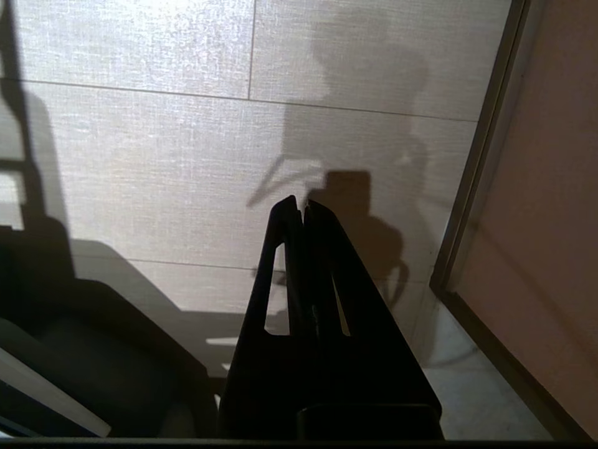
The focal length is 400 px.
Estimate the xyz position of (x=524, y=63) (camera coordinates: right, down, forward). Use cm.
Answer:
(21.0, -15.1, 38.9)

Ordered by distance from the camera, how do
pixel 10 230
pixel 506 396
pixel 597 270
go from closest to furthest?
pixel 597 270, pixel 10 230, pixel 506 396

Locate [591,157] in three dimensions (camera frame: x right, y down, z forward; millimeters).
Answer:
(215, -50, 311)

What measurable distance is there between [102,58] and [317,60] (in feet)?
0.713

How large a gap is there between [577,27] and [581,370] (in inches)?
10.39

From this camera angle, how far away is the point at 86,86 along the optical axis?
0.399 meters

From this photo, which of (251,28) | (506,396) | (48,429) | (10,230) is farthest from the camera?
(506,396)

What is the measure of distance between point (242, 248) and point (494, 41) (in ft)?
1.134

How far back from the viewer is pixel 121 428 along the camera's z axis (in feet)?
1.060

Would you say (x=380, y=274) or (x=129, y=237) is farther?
(x=380, y=274)

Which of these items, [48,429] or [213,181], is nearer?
[48,429]

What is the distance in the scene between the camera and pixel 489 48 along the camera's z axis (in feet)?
1.381

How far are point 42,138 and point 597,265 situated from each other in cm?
51.5

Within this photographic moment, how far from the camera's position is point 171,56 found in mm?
397

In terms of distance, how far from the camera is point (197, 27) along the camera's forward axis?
0.390 m

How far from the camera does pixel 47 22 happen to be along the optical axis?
374 millimetres

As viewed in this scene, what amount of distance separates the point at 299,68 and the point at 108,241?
29.3cm

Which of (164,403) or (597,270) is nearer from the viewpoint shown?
(597,270)

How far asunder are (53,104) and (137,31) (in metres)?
0.118

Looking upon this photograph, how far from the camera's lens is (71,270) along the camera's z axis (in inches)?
18.49

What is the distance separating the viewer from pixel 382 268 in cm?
49.9

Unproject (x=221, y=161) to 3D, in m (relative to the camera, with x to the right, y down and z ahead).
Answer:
(-0.087, -0.069, 0.439)

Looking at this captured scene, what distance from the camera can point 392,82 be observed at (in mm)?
424
